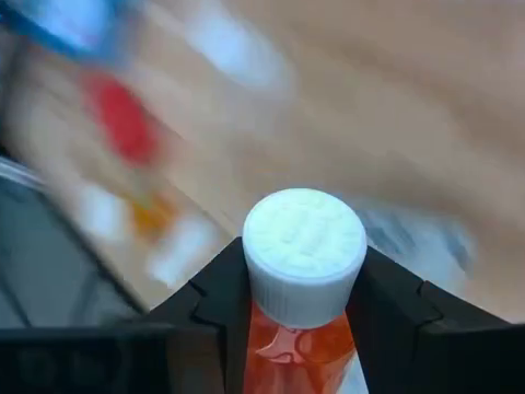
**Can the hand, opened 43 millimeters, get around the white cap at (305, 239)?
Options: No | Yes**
Yes

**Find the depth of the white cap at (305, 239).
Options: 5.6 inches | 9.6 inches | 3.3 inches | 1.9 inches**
3.3 inches

